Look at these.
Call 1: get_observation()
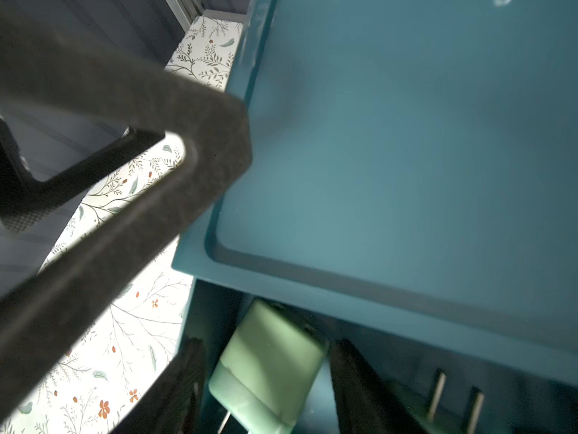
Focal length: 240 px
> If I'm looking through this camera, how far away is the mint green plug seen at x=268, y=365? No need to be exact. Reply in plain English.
Somewhere near 10 cm.
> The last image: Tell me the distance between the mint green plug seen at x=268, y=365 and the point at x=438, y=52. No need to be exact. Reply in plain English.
approx 13 cm
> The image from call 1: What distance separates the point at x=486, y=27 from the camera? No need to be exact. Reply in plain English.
It's 8 cm away.
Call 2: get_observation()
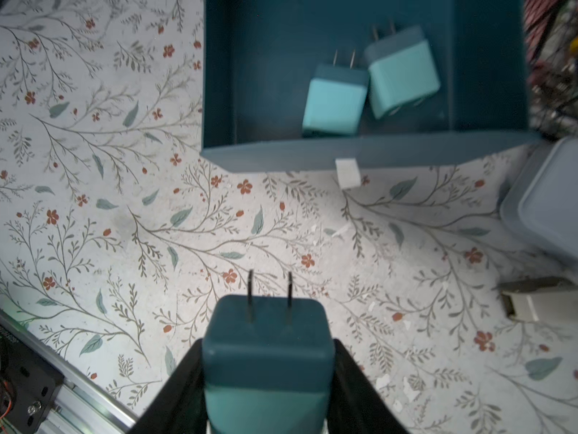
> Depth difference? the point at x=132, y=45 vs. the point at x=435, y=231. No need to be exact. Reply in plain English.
Around 4 cm deeper.
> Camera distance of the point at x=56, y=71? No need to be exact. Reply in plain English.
Roughly 31 cm.
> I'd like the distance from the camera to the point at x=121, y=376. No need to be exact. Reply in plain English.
Around 27 cm.
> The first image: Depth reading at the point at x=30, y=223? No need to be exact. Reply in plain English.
About 9 cm from the camera.
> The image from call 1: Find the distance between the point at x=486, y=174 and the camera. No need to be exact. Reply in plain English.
It's about 7 cm away.
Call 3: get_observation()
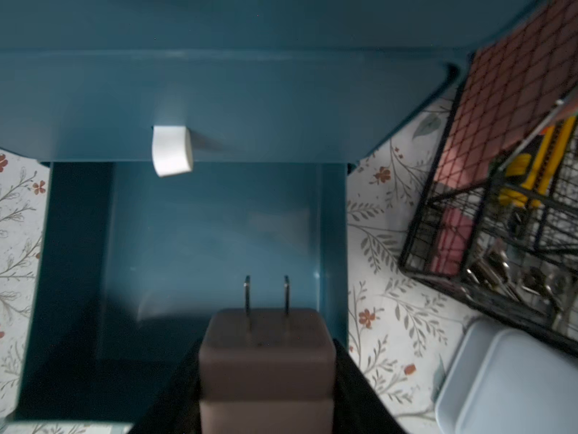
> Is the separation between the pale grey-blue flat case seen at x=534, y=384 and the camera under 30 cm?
yes
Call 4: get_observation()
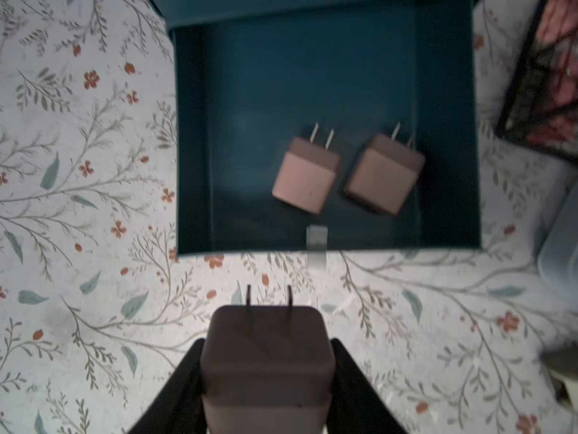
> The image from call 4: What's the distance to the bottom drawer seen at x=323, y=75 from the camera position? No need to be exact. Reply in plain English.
The camera is 21 cm from the bottom drawer seen at x=323, y=75.
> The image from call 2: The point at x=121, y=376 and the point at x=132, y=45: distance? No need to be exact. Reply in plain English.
approx 38 cm
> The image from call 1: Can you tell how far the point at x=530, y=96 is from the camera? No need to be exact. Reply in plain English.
Roughly 8 cm from the viewpoint.
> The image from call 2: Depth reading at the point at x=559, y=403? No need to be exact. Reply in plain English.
Depth: 24 cm.
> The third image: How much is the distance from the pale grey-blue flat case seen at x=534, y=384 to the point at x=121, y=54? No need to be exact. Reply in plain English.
Estimated: 28 cm.
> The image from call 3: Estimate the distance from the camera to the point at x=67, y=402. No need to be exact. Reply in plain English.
The camera is 14 cm from the point at x=67, y=402.
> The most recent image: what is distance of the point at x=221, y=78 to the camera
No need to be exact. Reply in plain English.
Looks like 21 cm.
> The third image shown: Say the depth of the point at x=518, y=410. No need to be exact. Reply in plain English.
I'd estimate 17 cm.
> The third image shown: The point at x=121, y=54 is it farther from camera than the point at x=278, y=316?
no
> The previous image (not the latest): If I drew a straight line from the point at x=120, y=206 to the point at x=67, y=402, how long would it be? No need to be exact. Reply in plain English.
They're about 13 cm apart.
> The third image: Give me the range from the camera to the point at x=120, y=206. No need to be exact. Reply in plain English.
Close to 20 cm.
